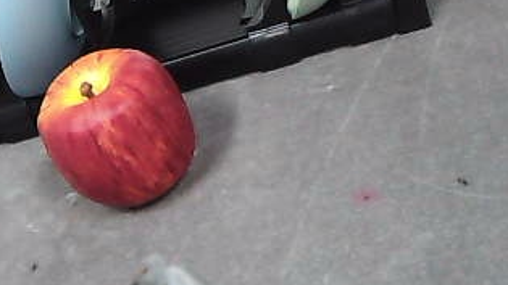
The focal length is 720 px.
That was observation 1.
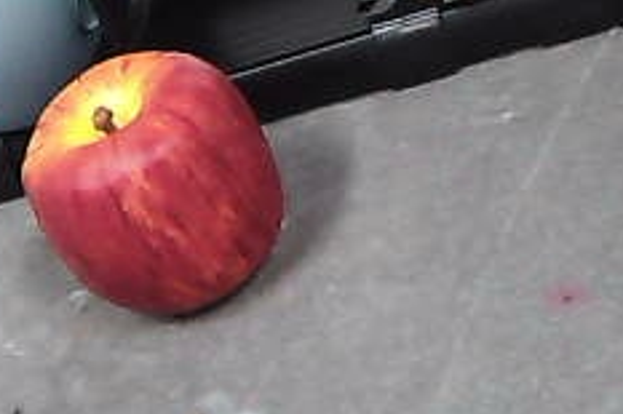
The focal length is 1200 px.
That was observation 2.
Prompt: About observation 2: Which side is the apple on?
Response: left

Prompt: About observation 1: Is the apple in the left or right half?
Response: left

